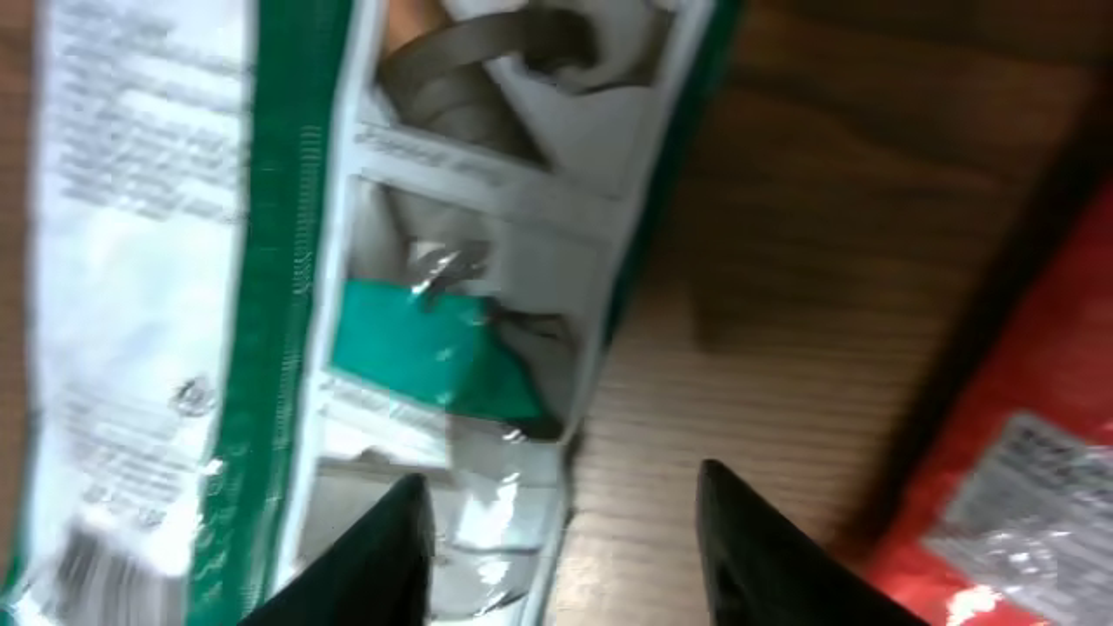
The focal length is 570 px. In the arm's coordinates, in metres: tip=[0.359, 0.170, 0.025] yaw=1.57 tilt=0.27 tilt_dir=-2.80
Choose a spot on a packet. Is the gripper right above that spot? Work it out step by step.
Packet: at (326, 298)
Where the gripper would land: (565, 438)
Offset right in the picture ~ -0.045 m
Offset up in the picture ~ 0.035 m
Picture right, in the arm's axes = (cos(yaw), sin(yaw)) = (cos(1.57), sin(1.57)) = (0.001, 1.000)
Picture up, in the arm's axes = (-sin(yaw), cos(yaw)) = (-1.000, 0.001)
Move = offset right * picture right + offset up * picture up = -0.045 * (0.001, 1.000) + 0.035 * (-1.000, 0.001) = (-0.035, -0.045) m
New position = tip + move = (0.359, 0.170) + (-0.035, -0.045) = (0.324, 0.125) m
Distance to move = sqrt((-0.035)**2 + (-0.045)**2) = 0.057 m
Lined up (within 0.02 m)? 0.057 >= 0.02, so no
